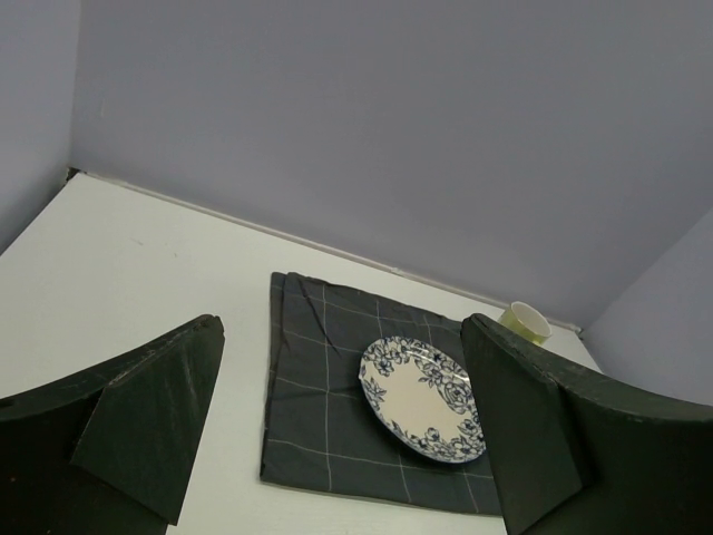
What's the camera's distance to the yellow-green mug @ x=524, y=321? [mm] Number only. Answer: 763
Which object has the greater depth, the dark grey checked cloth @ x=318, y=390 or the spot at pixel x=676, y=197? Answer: spot at pixel x=676, y=197
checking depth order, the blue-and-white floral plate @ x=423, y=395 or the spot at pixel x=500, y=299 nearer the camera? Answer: blue-and-white floral plate @ x=423, y=395
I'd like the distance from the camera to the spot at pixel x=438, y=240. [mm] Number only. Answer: 891
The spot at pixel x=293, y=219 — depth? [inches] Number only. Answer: 32.5
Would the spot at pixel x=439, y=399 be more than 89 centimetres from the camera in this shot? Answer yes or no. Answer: no
